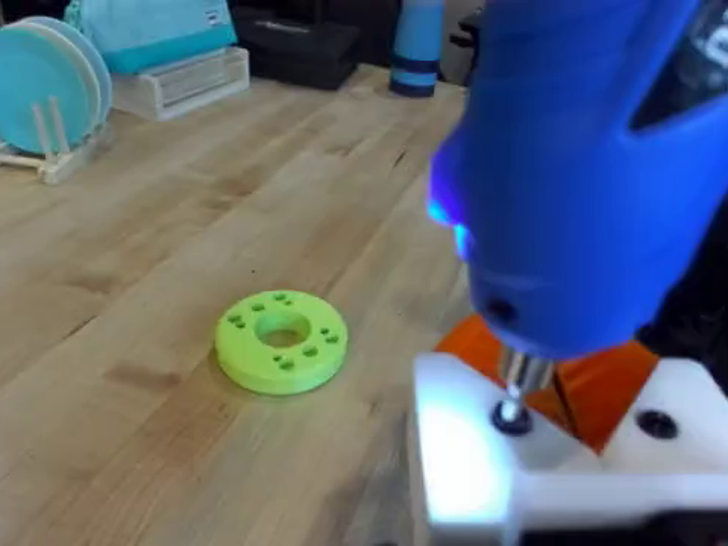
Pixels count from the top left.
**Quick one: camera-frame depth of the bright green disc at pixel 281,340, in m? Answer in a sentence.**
Relative to the camera, the bright green disc at pixel 281,340 sits at a depth of 0.395 meters.

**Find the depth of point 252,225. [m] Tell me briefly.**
The depth of point 252,225 is 0.520 meters.

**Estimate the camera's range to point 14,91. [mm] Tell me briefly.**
Point 14,91 sits 546 millimeters from the camera.

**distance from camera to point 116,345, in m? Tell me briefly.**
Point 116,345 is at a depth of 0.383 meters.

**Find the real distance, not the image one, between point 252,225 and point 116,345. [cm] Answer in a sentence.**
The actual distance between point 252,225 and point 116,345 is close to 17.7 centimeters.

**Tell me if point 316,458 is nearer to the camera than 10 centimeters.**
no

